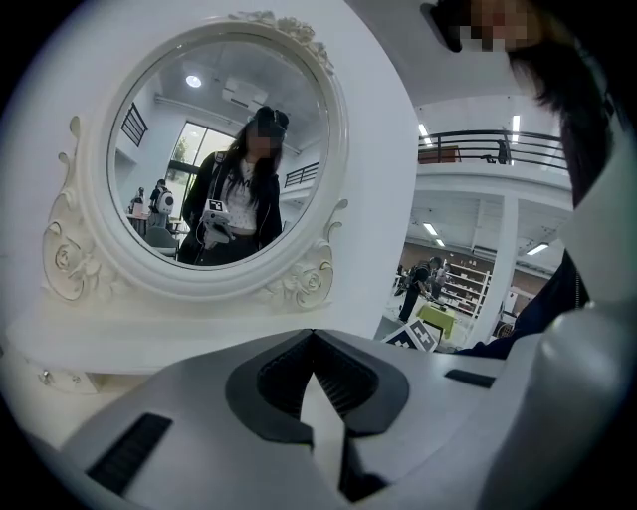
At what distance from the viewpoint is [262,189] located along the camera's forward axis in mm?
288

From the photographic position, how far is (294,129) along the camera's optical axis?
0.289 m

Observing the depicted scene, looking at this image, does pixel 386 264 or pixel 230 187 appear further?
pixel 386 264

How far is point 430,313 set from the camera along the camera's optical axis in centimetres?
227.4

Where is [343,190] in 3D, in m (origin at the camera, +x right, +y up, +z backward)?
(0.070, 0.163, -0.370)

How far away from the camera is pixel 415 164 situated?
72.1 centimetres

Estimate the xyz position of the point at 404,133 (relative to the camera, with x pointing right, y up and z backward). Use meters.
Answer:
(0.438, 0.598, -0.569)

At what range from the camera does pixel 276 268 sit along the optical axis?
0.985 feet

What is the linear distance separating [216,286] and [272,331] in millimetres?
178

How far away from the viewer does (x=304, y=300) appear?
37.1cm

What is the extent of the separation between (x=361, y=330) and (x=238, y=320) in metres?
0.600

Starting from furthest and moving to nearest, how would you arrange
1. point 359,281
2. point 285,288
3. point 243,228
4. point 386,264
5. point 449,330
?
point 449,330 > point 386,264 > point 359,281 > point 285,288 > point 243,228

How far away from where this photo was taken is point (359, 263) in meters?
0.504

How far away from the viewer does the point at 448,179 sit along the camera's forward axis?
186.6 cm

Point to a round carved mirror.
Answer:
(215,149)

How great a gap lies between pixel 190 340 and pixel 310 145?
47.4 centimetres

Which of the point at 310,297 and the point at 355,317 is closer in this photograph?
the point at 310,297
